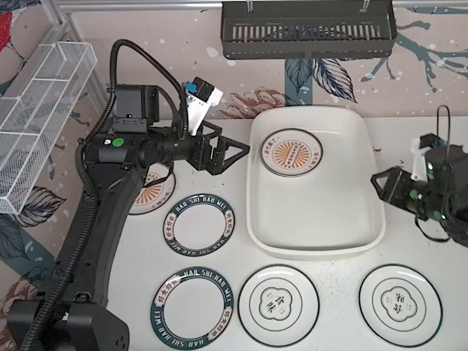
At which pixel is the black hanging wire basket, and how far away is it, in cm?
(251, 30), 95.6 cm
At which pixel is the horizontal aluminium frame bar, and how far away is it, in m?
(70, 0), 0.935 m
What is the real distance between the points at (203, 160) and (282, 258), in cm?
38.0
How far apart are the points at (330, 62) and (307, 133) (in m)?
0.215
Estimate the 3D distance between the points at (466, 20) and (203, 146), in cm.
78.9
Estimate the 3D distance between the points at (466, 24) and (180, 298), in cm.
98.4
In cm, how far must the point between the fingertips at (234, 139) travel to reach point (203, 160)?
10.6
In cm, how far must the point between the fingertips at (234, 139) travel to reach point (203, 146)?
11.1
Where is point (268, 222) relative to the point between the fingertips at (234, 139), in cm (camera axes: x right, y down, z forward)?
5.7, 20.1, 24.4
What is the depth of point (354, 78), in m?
1.167
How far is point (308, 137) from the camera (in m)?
1.171
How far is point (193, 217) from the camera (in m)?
1.014
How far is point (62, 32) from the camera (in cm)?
95.7
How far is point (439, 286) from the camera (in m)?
0.894
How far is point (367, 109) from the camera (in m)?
1.239
